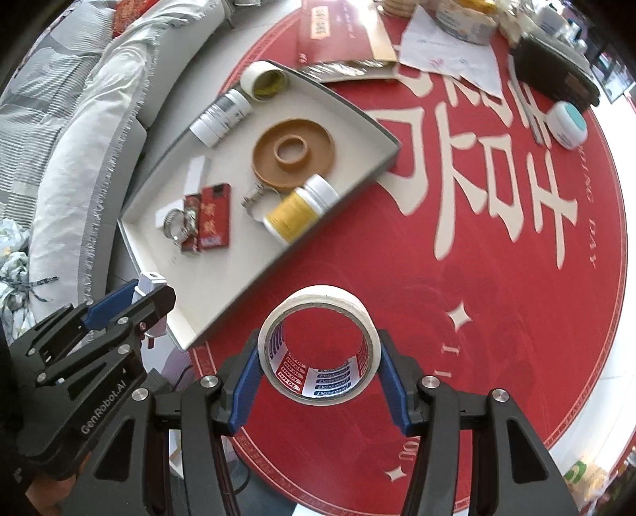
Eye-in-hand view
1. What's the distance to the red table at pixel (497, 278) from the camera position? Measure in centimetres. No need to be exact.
About 19 centimetres
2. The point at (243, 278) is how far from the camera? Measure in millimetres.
About 235 millimetres
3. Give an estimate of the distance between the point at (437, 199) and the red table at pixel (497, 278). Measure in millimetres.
About 98 millimetres
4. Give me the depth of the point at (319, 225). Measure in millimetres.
About 210 millimetres
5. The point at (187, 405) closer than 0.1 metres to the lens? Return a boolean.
True
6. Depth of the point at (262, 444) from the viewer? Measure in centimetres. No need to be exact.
About 23 centimetres
